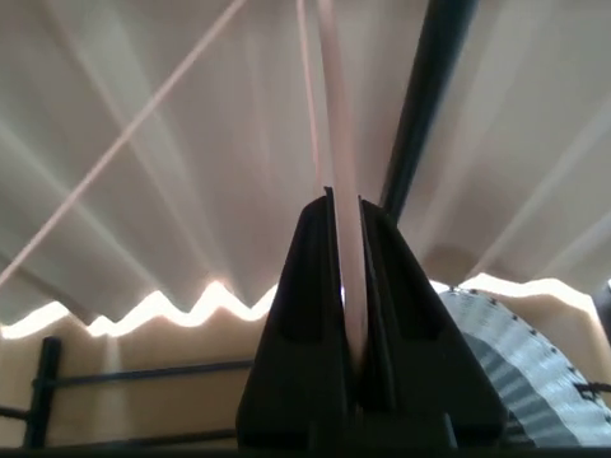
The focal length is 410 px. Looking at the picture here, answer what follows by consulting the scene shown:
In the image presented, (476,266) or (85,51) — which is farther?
(476,266)

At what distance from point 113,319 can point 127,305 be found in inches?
2.11

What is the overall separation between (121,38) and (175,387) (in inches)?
33.45

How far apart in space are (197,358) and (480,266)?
0.780m

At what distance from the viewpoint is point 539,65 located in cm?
57.2

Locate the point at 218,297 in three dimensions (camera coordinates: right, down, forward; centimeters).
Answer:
(-23.5, 18.5, 112.1)

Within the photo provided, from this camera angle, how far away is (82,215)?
0.711m

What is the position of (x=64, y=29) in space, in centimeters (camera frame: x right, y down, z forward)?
(-23.5, -19.4, 40.4)

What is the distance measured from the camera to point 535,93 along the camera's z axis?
61.7cm

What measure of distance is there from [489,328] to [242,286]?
0.606 m

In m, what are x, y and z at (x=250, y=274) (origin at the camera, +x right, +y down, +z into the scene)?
(-0.139, 0.114, 1.041)

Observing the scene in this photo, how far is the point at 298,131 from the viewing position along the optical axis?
590 mm

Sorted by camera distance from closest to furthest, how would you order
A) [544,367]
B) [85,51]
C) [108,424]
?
[85,51]
[544,367]
[108,424]

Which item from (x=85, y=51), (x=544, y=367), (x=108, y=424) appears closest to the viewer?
(x=85, y=51)

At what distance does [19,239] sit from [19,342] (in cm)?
47.7

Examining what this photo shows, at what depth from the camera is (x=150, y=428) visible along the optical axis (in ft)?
3.229

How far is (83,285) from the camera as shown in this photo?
3.096 ft

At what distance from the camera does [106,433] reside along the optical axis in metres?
0.976

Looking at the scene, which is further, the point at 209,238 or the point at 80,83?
the point at 209,238

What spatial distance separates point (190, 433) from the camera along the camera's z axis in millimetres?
983

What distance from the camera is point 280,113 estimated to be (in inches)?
21.88

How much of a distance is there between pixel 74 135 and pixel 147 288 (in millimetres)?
601

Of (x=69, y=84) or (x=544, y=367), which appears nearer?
(x=69, y=84)
